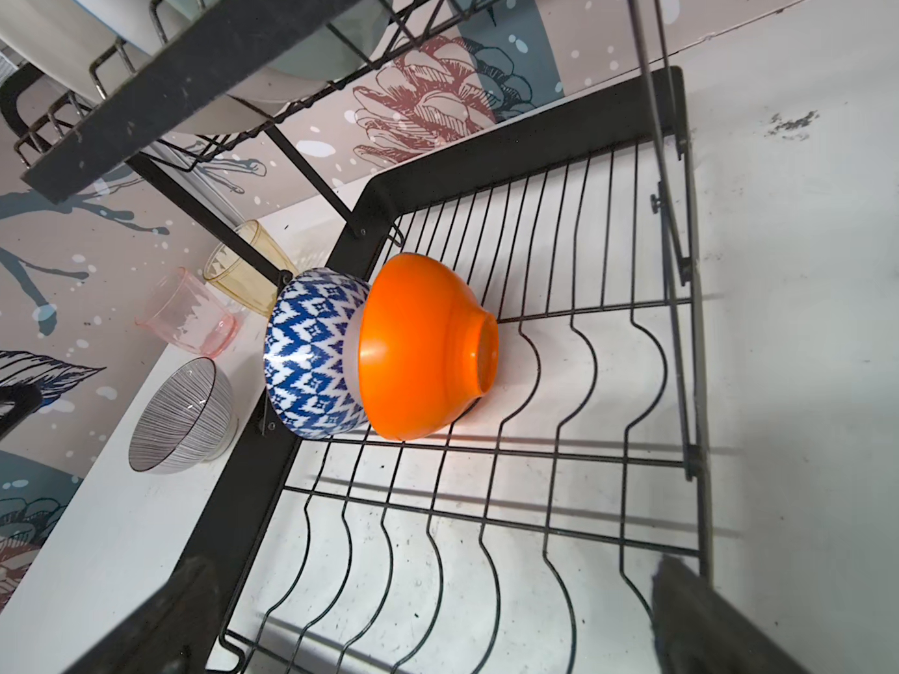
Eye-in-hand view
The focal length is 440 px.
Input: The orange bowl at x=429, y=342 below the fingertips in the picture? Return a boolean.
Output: False.
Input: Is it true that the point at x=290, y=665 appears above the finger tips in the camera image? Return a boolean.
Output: False.
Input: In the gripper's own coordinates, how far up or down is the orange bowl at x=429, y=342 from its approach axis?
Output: It's 2.4 cm down in the gripper's frame.
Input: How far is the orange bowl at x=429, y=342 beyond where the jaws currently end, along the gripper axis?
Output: 14.5 cm more.
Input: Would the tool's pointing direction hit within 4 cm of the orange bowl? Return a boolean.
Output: True
